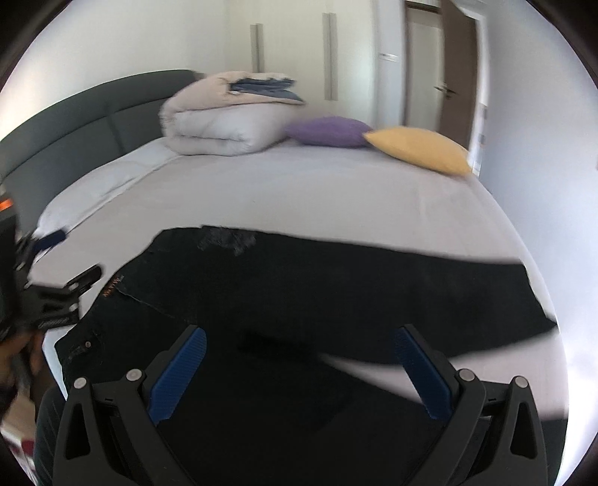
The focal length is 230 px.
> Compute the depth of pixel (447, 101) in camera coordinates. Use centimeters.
148.0 centimeters.
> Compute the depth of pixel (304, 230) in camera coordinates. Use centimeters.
43.6 centimeters.
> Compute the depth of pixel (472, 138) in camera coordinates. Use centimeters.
170.7 centimeters.
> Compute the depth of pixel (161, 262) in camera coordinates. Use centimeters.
35.9 centimeters.
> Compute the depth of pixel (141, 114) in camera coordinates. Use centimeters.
105.3 centimeters.
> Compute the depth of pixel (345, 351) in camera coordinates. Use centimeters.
23.2 centimeters.
